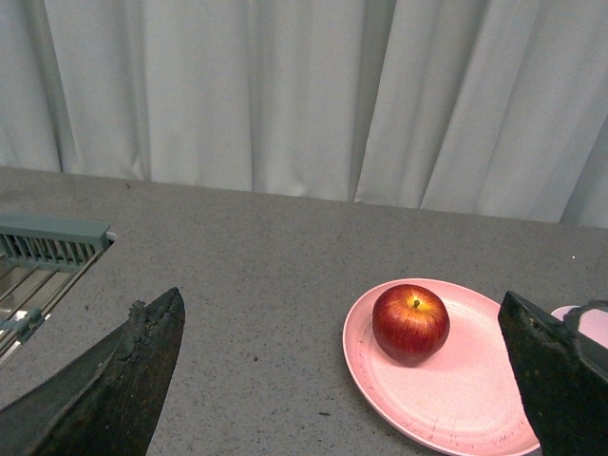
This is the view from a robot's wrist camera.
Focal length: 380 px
Is the apple at pixel x=410, y=318 small enough across to fit a 6 inches opening? Yes
